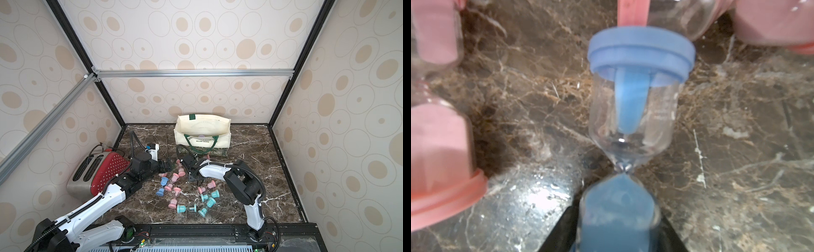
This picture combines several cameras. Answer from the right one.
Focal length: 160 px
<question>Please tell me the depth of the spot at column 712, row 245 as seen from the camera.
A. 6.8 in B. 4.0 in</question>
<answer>B</answer>
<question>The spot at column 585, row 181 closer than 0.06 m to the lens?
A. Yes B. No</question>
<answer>B</answer>
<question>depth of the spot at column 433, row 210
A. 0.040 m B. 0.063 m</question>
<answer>B</answer>
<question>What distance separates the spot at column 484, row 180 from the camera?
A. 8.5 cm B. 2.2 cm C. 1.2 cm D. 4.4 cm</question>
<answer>A</answer>
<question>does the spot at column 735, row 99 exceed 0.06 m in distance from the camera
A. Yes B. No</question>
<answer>A</answer>
